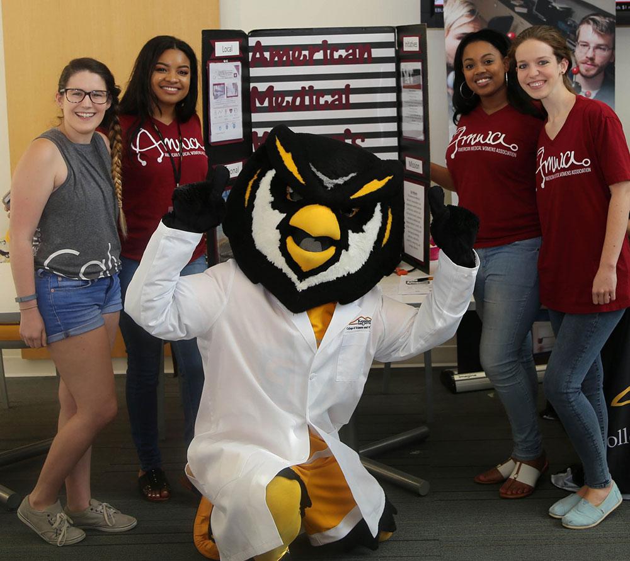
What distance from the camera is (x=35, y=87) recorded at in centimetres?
394

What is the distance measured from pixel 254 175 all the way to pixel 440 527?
1244mm

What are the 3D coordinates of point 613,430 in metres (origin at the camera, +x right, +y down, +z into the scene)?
(0.96, 0.48, 2.57)

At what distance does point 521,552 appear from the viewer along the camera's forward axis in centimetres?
231

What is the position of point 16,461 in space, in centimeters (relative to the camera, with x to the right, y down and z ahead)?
(-112, 68, 300)

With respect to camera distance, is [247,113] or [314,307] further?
[247,113]

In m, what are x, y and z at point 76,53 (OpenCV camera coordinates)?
(-1.16, -1.11, 3.91)

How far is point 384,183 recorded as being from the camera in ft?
6.57

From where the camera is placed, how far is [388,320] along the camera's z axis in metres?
2.12

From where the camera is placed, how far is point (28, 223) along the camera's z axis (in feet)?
7.01

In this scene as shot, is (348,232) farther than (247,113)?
No

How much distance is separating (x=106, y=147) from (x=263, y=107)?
52 centimetres

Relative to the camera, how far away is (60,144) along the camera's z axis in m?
2.19

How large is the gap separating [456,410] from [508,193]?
135 centimetres

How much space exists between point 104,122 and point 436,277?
111 centimetres

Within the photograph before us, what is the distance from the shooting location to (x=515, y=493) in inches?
104

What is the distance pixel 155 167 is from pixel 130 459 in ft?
3.85

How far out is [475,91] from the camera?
99.3 inches

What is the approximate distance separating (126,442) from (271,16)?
2.15 m

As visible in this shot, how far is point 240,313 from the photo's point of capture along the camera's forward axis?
2.01m

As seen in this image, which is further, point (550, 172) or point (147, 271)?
point (550, 172)
